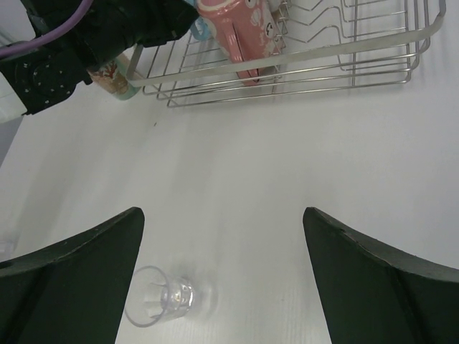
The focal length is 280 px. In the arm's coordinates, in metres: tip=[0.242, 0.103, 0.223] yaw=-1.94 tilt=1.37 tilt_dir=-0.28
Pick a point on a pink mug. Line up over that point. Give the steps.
Pink mug: pixel (242, 25)
Where the gripper would land: (300, 270)
Offset right in the picture ≈ -0.016 m
Offset up in the picture ≈ 0.289 m
Picture right, in the arm's axes = (cos(yaw), sin(yaw)) = (cos(-1.94), sin(-1.94)) = (-0.361, -0.933)
Picture up, in the arm's axes = (-sin(yaw), cos(yaw)) = (0.933, -0.361)
Move = offset right · picture right + offset up · picture up = -0.016 · (-0.361, -0.933) + 0.289 · (0.933, -0.361) = (0.275, -0.089) m
Goal = tip + move = (0.242, 0.103) + (0.275, -0.089) = (0.517, 0.014) m
Distance to move = √(0.275² + (-0.089)²) = 0.289 m
Lined up already (within 0.02 m)? 0.289 ≥ 0.02, so no
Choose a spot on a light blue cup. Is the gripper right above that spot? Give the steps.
Light blue cup: pixel (201, 32)
Where the gripper would land: (300, 270)
Offset right in the picture ≈ -0.114 m
Offset up in the picture ≈ 0.405 m
Picture right, in the arm's axes = (cos(yaw), sin(yaw)) = (cos(-1.94), sin(-1.94)) = (-0.361, -0.933)
Picture up, in the arm's axes = (-sin(yaw), cos(yaw)) = (0.933, -0.361)
Move = offset right · picture right + offset up · picture up = -0.114 · (-0.361, -0.933) + 0.405 · (0.933, -0.361) = (0.419, -0.040) m
Goal = tip + move = (0.242, 0.103) + (0.419, -0.040) = (0.661, 0.063) m
Distance to move = √(0.419² + (-0.040)²) = 0.421 m
Lined up (within 0.02 m)? 0.421 ≥ 0.02, so no
